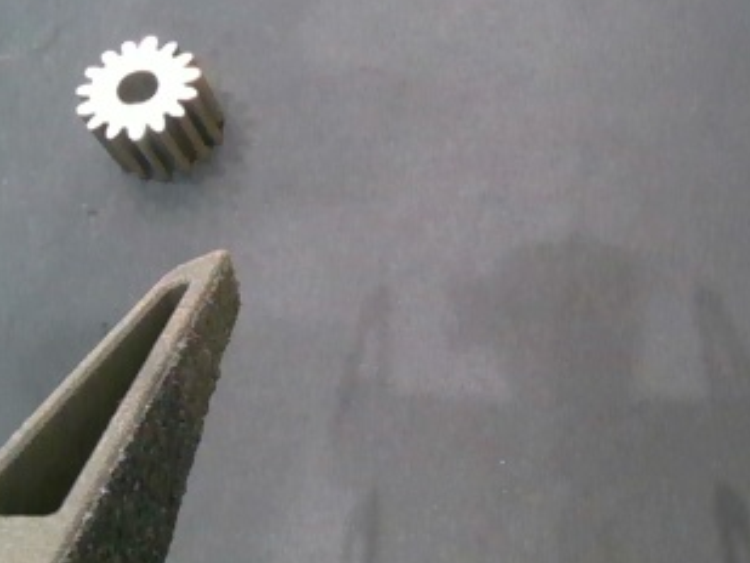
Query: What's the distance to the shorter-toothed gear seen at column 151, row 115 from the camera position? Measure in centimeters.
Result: about 25.7 cm
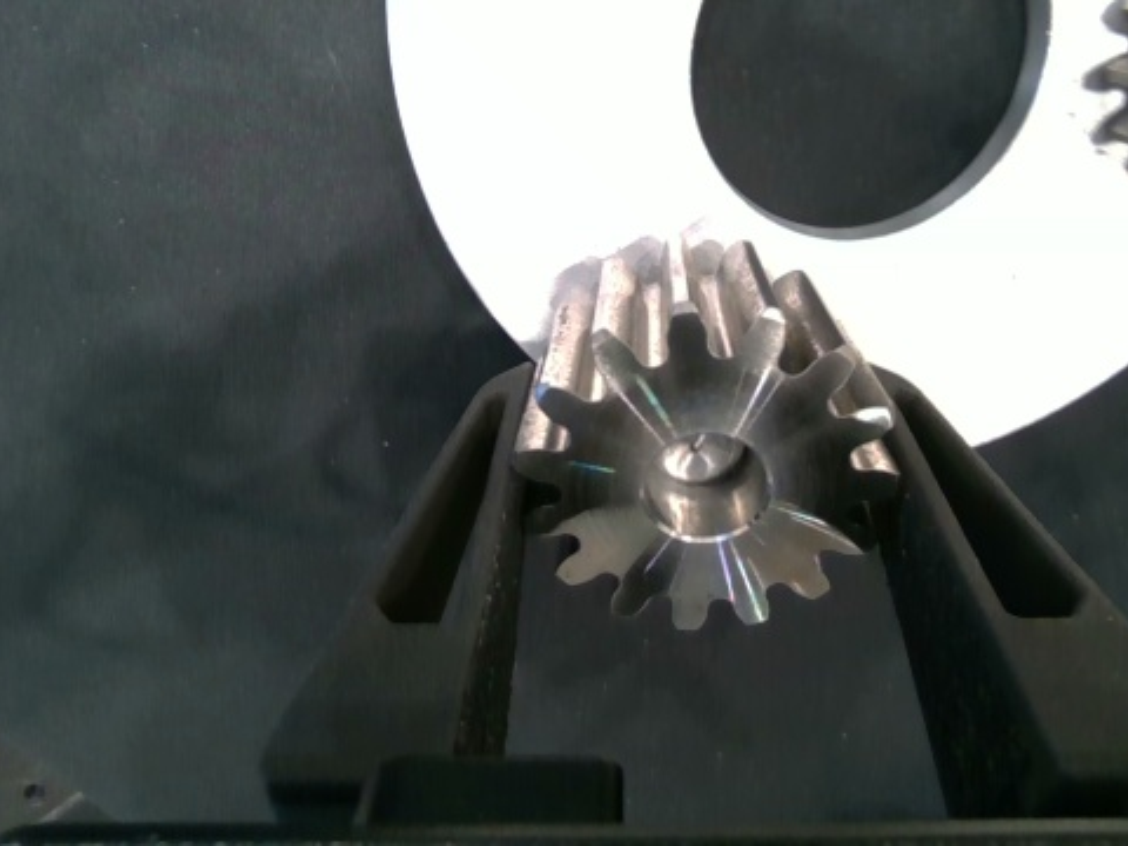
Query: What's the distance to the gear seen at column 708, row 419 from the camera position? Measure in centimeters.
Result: about 9.7 cm
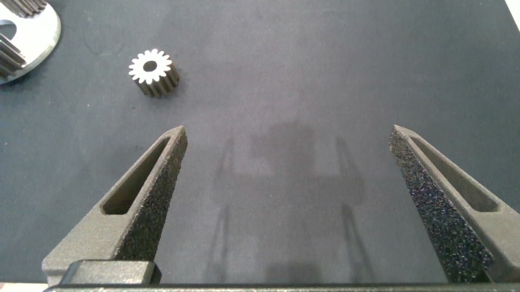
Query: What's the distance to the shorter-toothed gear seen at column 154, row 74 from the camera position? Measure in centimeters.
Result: about 25.4 cm
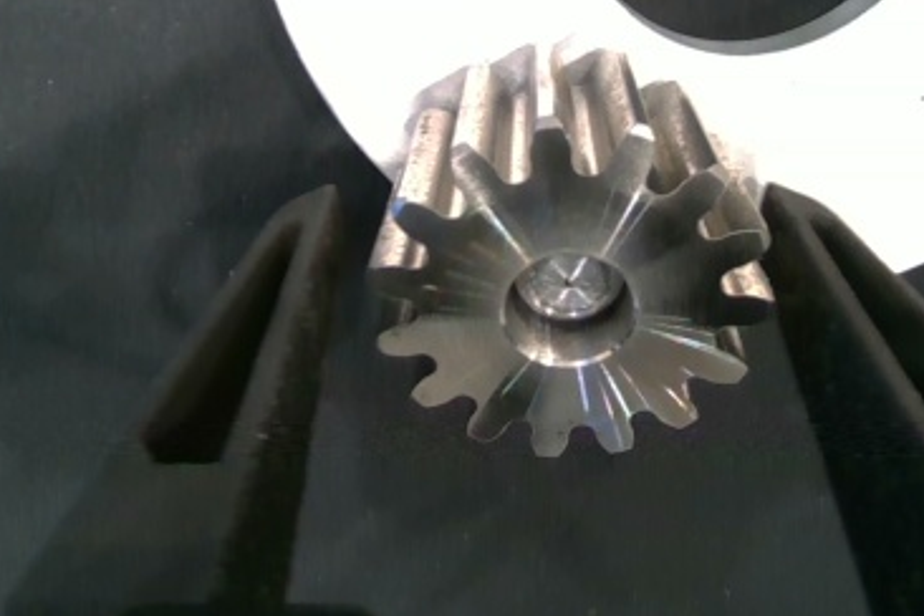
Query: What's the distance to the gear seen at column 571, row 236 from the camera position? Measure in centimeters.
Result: about 10.0 cm
